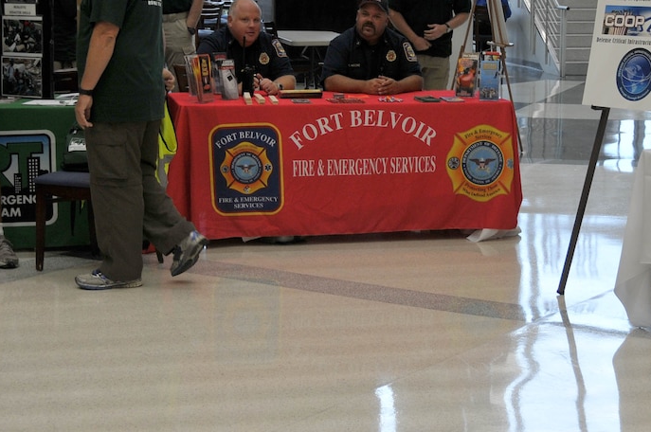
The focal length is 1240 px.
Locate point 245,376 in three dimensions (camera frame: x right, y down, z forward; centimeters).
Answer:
(-28, 56, 453)

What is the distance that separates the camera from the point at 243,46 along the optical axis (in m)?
6.86

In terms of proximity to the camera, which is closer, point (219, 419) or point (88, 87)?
point (219, 419)

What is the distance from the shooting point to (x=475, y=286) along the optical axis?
227 inches

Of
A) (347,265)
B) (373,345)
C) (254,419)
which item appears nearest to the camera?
(254,419)

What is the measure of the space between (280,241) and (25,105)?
149cm

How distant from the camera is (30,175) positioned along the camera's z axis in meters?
6.53

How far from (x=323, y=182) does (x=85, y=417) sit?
267 cm

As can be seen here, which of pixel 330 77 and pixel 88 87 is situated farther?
pixel 330 77

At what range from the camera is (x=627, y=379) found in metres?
4.44

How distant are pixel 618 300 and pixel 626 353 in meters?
0.80

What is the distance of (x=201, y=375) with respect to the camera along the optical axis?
4556mm

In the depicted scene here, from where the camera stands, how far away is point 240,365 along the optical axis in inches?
184

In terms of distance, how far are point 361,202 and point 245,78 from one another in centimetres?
93

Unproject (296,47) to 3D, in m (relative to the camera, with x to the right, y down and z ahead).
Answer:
(-0.32, -1.83, 13.51)

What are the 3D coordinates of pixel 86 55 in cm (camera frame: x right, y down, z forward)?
(-106, -72, 563)

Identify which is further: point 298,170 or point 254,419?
point 298,170

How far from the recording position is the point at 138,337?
5044mm

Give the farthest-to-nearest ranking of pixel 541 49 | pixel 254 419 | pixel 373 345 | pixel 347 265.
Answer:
1. pixel 541 49
2. pixel 347 265
3. pixel 373 345
4. pixel 254 419

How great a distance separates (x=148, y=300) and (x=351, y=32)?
2.16 meters

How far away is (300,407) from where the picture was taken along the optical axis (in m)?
4.20

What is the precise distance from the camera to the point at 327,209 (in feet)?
21.8

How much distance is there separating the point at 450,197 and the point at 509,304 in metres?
1.33
